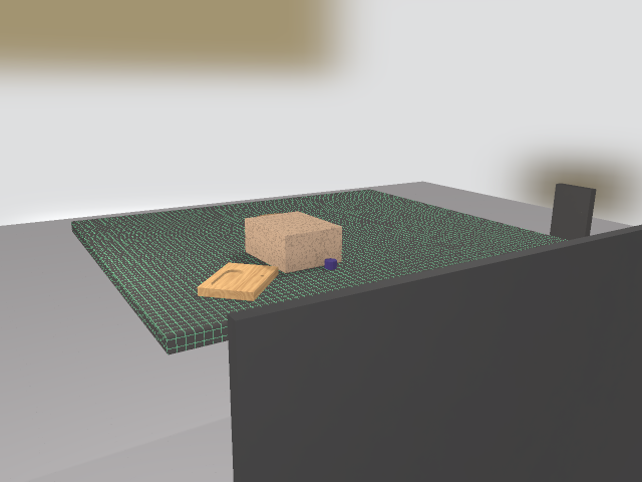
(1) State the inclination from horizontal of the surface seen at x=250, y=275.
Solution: 0°.
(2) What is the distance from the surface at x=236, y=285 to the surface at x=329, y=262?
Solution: 21.7 centimeters.
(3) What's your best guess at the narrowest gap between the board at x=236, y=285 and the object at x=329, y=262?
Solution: 9.8 centimeters.
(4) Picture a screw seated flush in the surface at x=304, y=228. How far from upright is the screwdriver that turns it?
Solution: 2°.
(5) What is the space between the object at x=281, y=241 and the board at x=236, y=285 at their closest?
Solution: 1.4 centimeters.
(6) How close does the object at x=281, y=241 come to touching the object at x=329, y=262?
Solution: 0.7 centimeters.
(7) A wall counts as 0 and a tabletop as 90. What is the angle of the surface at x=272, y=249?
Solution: 0°.
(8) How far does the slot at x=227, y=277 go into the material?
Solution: 0.5 centimeters.
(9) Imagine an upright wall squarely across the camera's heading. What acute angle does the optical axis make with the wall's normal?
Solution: 15°.
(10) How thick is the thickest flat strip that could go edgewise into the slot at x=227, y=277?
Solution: 3.5 centimeters.
